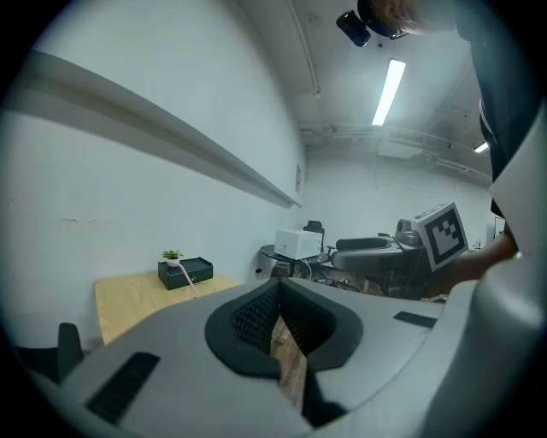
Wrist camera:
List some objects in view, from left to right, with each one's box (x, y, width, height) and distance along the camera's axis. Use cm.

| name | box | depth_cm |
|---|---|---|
| dark green box | [158, 257, 55, 33] | 54.5 |
| small potted plant | [162, 251, 22, 16] | 48.8 |
| black round table | [261, 245, 68, 32] | 142.5 |
| white box | [274, 229, 48, 30] | 116.2 |
| black office chair | [303, 221, 22, 31] | 273.3 |

